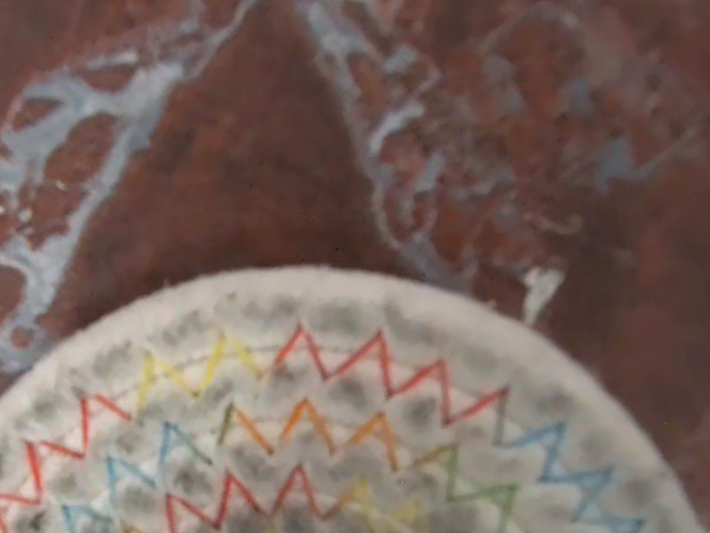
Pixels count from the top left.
The estimated depth of the spot at (x=569, y=292) from the camera is 9.7 centimeters.
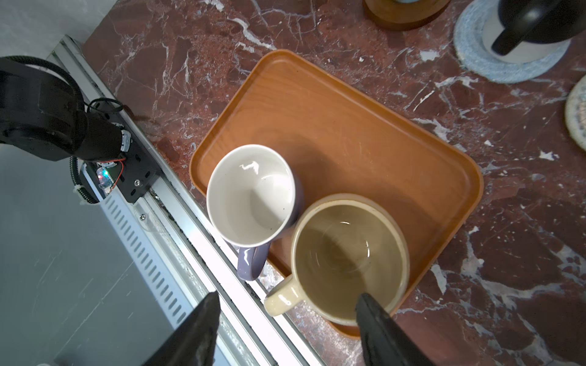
The estimated depth of the spot at (x=448, y=104) from the camera is 24.0 centimeters.
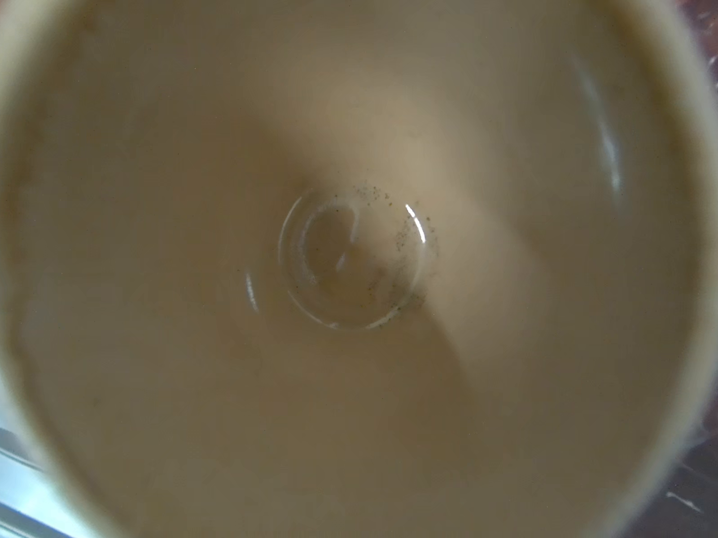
The estimated depth of the spot at (x=705, y=473) from the camera is 13.1 centimeters.
